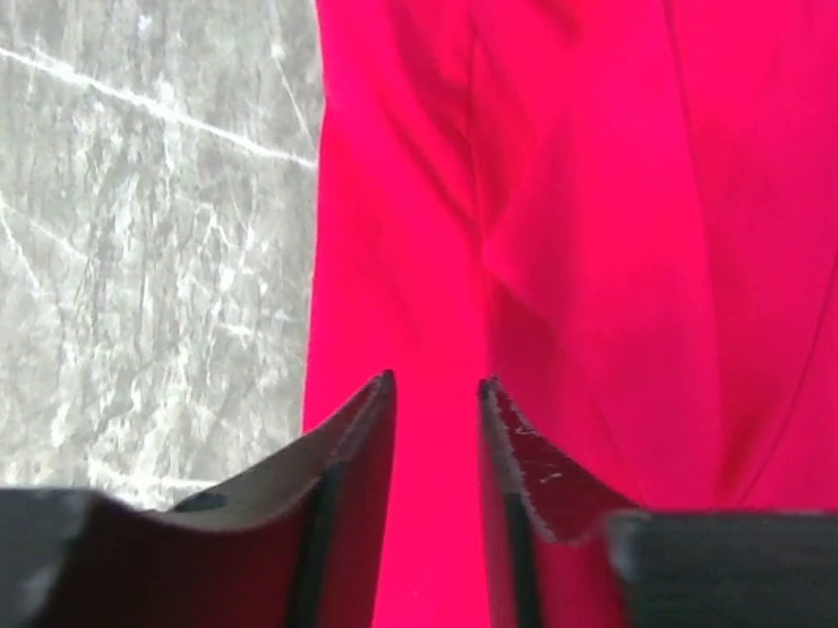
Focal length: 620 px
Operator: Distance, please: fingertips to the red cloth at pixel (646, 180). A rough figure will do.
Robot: 10 cm
